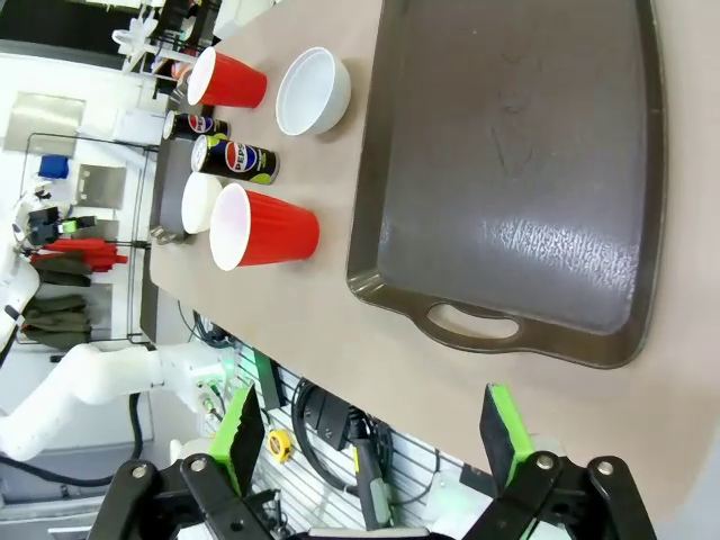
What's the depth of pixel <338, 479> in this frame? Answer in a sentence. Pixel <338, 479> sits about 0.675 meters away.
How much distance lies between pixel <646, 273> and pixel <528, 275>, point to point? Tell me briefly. About 0.096 meters, straight-line.
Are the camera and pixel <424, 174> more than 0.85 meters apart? nope
